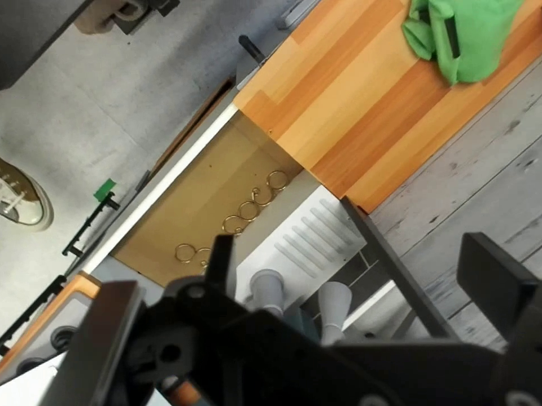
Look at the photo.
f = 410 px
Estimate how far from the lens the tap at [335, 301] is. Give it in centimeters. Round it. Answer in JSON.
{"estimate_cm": 56}
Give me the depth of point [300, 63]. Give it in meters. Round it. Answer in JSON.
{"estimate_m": 0.48}
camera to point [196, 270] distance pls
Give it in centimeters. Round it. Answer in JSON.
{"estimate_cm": 74}
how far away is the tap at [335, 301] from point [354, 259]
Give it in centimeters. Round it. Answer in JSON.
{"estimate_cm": 9}
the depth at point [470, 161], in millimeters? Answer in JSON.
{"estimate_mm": 459}
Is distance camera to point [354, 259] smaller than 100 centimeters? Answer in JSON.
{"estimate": true}
